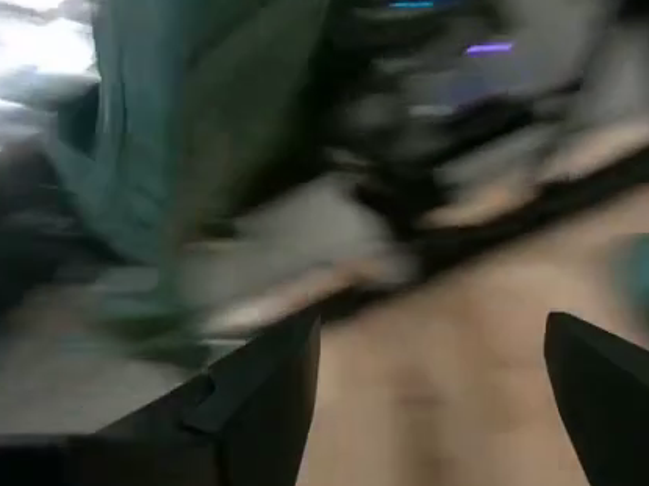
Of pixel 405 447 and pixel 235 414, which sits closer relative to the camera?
pixel 235 414

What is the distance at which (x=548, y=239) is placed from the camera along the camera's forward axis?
610mm

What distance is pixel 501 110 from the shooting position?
2.817 ft

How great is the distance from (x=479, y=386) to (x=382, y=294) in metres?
0.255

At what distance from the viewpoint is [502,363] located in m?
0.489

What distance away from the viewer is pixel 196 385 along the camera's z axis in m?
0.075

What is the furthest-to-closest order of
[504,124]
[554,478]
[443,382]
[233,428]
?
[504,124], [443,382], [554,478], [233,428]

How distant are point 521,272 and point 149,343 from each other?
1.459ft

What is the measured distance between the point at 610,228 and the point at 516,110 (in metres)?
0.364

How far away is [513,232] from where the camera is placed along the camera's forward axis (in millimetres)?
647

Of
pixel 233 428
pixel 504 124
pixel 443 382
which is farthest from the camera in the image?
pixel 504 124

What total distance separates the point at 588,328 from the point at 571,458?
0.350m

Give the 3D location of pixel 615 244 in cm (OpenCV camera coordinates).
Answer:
(32.6, 0.2, 53.3)

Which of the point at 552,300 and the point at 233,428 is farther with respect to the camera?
the point at 552,300

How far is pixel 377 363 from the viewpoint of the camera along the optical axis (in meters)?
0.601

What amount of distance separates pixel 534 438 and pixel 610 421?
377 mm

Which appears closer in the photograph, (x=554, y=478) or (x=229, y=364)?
(x=229, y=364)

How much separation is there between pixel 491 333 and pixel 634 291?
0.549 ft

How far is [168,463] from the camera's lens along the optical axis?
4.9 cm

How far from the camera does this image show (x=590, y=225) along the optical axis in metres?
0.586

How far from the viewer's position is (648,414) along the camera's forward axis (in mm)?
66

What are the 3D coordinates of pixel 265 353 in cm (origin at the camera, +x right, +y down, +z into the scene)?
(-0.9, 1.8, 8.5)

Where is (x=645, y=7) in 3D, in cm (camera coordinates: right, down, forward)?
(34.1, -25.3, 49.9)
